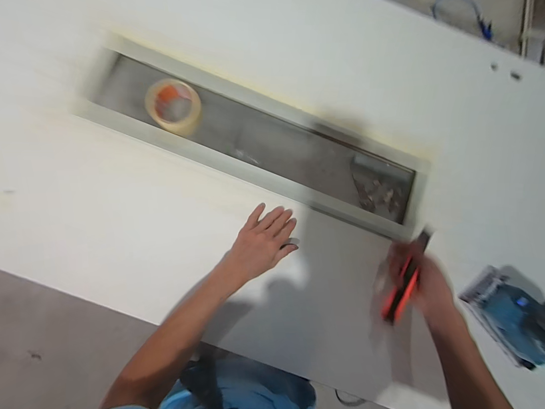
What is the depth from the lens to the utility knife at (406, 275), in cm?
42.8
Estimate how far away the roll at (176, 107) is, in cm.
46.3
